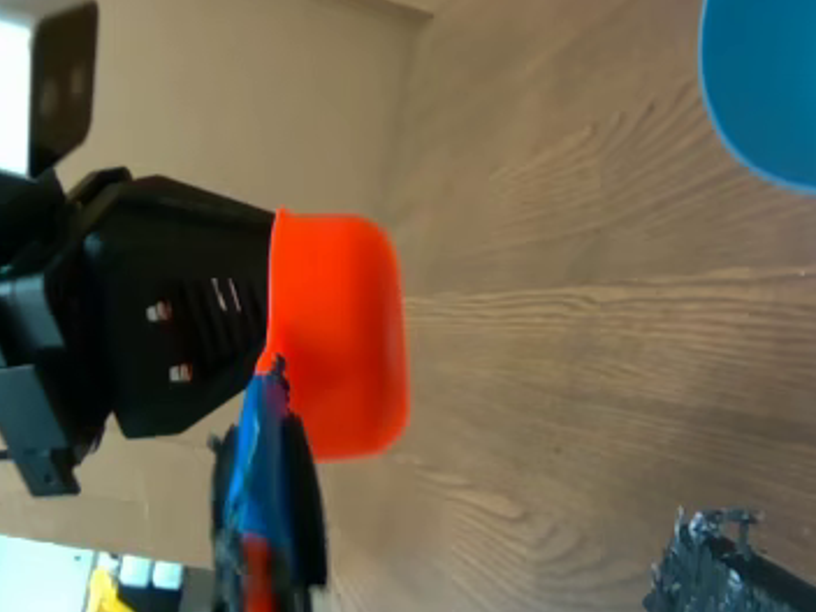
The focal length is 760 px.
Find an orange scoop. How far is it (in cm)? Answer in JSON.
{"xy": [337, 337], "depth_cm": 16.6}
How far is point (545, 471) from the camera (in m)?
0.519
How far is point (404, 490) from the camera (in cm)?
75.3
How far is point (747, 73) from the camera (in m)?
0.287
